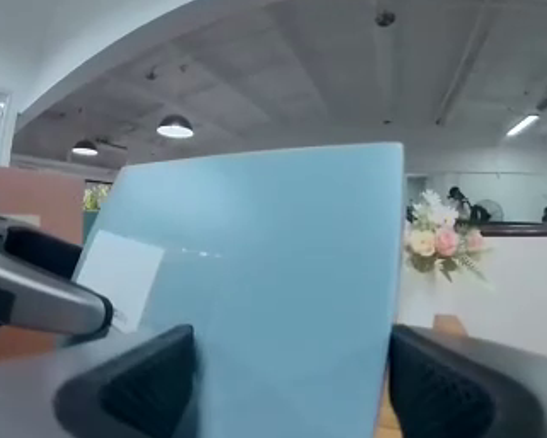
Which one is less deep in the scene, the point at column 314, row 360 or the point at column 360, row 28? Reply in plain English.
The point at column 314, row 360 is closer to the camera.
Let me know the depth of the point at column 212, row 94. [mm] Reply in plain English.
It's roughly 4254 mm from the lens.
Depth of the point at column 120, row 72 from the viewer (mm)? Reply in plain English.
Roughly 3277 mm from the viewpoint.
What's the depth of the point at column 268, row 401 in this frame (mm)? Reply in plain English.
Close to 80 mm.
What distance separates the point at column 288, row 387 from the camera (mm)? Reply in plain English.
The depth is 79 mm.
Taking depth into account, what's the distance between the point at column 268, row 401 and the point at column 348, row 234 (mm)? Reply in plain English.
Around 67 mm.
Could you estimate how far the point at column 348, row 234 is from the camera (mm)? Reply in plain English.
It's about 93 mm away.
